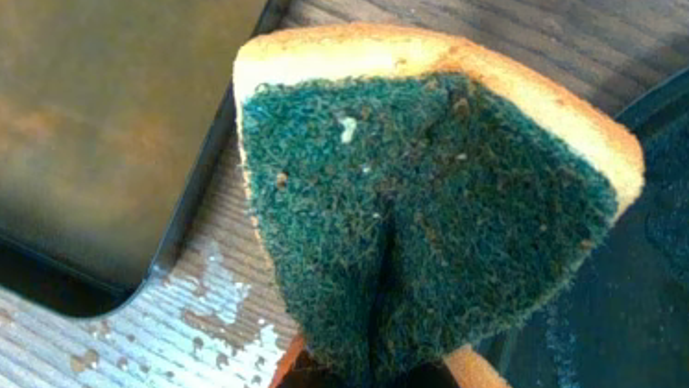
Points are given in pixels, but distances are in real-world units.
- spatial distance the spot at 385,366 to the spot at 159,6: 23.7 centimetres.
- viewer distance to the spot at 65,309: 22.7 centimetres.
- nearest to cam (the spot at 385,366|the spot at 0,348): The spot at 385,366.
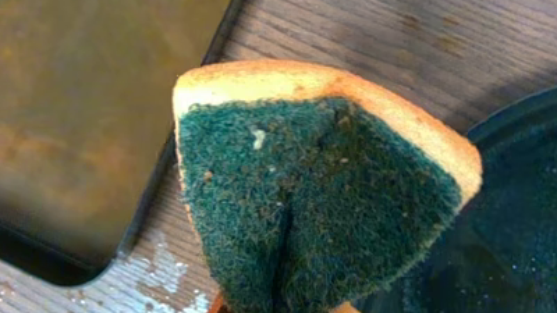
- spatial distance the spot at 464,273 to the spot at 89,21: 27.5 centimetres.
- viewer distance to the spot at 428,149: 6.8 centimetres.
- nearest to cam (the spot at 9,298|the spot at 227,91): The spot at 227,91.
